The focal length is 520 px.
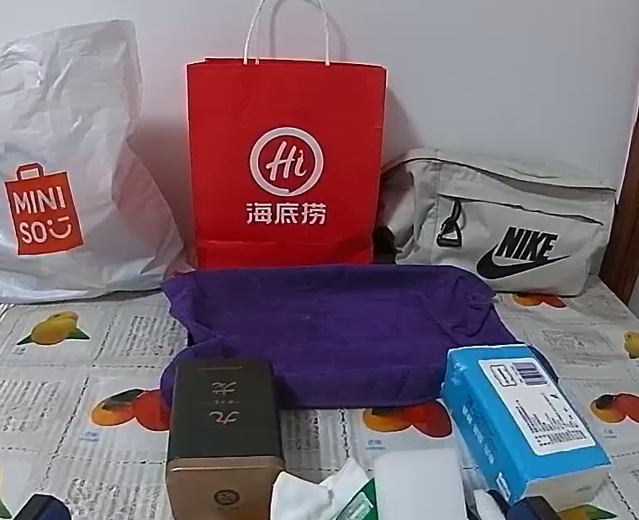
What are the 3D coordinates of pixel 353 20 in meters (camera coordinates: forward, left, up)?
(0.666, -0.050, 0.336)

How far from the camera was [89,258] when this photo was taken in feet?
1.80

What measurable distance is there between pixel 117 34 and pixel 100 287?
29.2cm

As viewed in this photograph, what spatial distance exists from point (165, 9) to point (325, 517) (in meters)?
0.64

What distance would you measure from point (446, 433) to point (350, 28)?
536 mm

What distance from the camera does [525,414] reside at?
0.38 metres

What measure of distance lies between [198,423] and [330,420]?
140 millimetres

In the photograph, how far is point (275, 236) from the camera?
2.125ft

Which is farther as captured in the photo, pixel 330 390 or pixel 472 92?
pixel 472 92

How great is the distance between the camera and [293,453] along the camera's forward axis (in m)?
0.40

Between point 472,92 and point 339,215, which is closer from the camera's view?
point 339,215

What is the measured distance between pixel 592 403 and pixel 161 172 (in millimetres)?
629

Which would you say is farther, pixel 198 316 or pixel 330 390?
pixel 198 316

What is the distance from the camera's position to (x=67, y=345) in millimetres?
509

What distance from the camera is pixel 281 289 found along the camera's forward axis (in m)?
0.61

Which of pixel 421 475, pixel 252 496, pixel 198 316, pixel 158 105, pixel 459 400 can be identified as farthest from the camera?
pixel 158 105

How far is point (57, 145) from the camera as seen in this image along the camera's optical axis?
48.5cm

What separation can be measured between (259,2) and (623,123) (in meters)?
0.62

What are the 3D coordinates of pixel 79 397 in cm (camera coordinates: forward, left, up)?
(43.9, 22.7, -12.4)

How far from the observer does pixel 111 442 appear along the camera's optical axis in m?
0.39

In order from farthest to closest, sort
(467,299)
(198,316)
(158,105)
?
(158,105)
(467,299)
(198,316)

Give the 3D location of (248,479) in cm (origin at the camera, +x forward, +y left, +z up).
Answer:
(31.3, 4.6, -14.2)

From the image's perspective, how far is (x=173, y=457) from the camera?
0.31 meters
